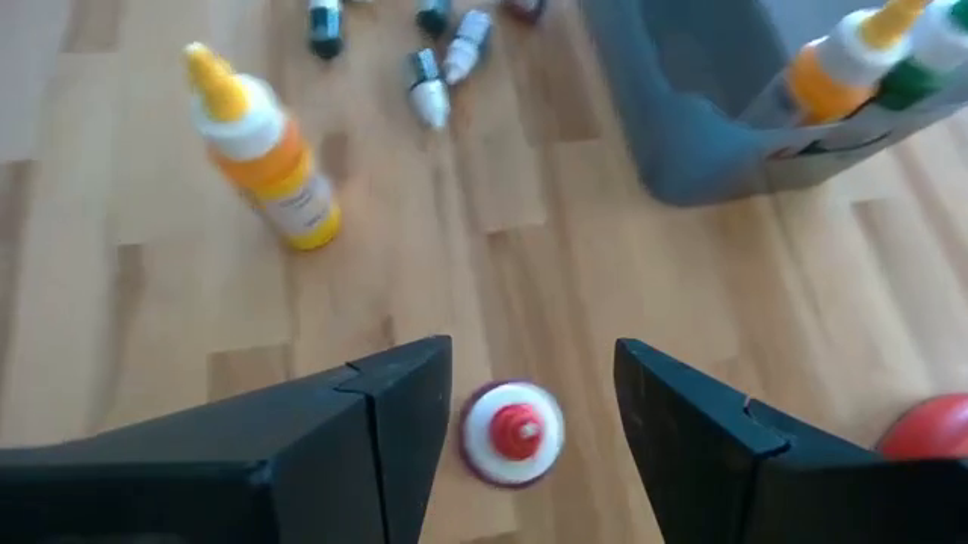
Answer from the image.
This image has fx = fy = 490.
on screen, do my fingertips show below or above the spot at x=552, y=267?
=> below
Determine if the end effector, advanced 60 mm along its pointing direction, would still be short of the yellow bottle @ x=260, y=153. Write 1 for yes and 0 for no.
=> 1
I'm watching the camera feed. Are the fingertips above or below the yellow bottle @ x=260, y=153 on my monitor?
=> below
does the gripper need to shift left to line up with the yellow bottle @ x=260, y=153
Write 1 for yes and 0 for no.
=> 1
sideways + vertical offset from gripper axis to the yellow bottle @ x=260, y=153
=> 94 mm left / 34 mm up
